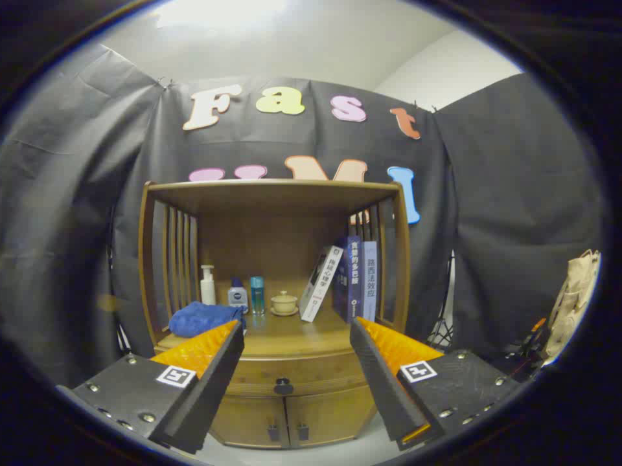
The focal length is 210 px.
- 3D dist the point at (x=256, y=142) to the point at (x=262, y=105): 0.273 m.
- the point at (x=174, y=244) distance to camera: 0.460 m.
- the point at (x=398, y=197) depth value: 0.448 m.
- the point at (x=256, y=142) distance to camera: 0.796 m.
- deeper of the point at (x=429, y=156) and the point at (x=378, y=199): The point at (x=429, y=156).
